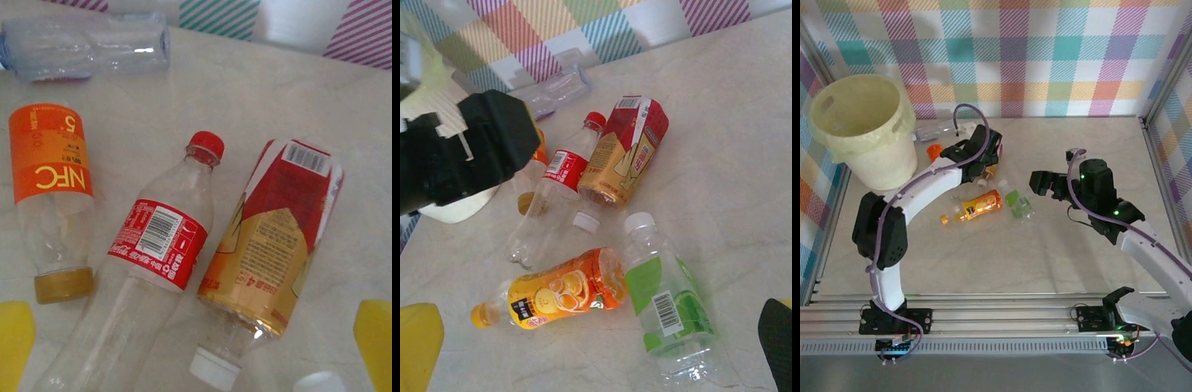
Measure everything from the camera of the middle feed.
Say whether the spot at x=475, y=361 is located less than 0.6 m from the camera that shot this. yep
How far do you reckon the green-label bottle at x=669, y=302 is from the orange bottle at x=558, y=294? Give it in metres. 0.119 m
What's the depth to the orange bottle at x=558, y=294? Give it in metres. 0.331 m
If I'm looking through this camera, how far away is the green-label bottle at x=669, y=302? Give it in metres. 0.268 m
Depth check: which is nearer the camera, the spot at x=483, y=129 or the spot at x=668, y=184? the spot at x=483, y=129
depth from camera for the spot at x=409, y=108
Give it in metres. 0.437 m
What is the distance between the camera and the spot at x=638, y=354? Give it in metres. 0.316 m
